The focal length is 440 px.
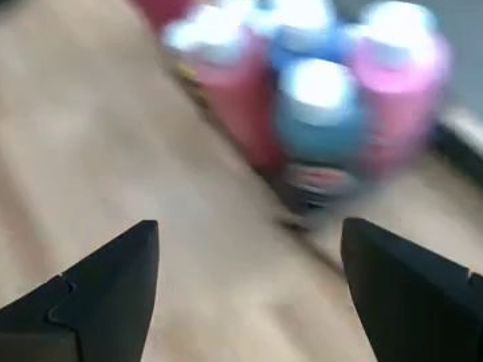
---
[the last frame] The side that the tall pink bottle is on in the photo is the right.
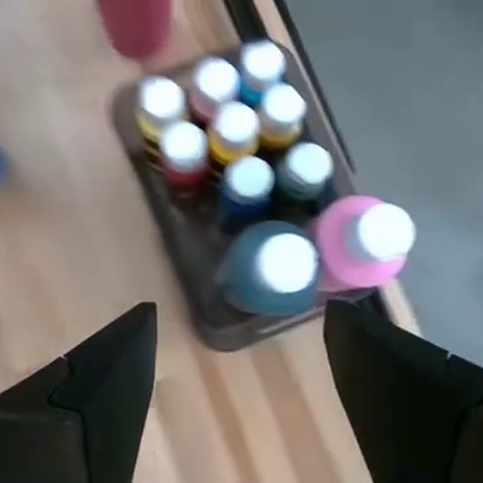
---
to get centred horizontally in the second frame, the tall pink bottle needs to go right.
